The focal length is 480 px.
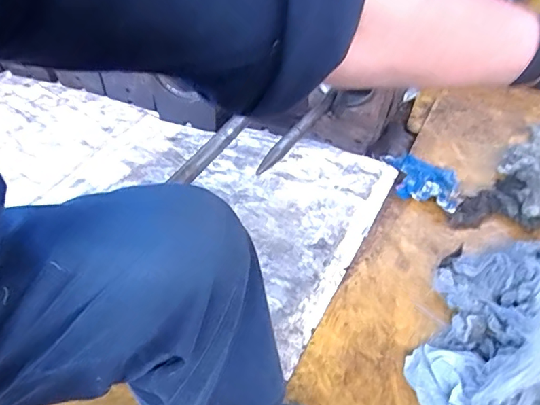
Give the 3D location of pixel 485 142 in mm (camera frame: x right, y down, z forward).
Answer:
(583, -163, 1285)

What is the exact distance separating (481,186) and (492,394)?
57.0 cm

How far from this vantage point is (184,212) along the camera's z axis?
388 mm

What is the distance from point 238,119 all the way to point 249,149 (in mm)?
196

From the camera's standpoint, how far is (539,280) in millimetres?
831

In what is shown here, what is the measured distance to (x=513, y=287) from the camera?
0.860 metres

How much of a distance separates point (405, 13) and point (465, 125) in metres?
1.177

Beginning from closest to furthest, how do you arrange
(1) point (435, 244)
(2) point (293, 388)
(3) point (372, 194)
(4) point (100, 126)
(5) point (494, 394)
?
(5) point (494, 394) → (2) point (293, 388) → (1) point (435, 244) → (3) point (372, 194) → (4) point (100, 126)

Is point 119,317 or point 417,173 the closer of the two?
point 119,317

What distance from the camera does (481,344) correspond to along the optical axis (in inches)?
32.01

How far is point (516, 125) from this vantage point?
1295 mm

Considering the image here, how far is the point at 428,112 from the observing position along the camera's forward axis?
1.413 metres

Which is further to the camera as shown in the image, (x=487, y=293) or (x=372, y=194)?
(x=372, y=194)

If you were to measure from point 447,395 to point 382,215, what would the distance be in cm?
43.3

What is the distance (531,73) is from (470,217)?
0.732 m

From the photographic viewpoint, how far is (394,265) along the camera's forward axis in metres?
0.961

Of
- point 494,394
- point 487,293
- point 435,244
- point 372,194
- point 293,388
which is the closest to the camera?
point 494,394

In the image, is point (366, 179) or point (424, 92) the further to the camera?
point (424, 92)

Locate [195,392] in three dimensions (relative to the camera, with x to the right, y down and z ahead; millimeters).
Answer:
(-73, 188, 469)

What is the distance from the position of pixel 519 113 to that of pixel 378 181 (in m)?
0.518

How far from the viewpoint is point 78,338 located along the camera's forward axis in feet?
1.267

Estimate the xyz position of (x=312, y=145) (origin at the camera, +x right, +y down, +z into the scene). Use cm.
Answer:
(11.6, -15.6, 129.0)

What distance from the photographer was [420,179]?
3.664 feet
